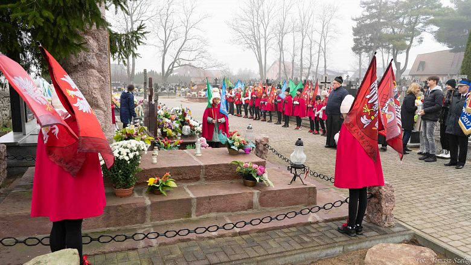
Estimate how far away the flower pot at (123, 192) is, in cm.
443.8
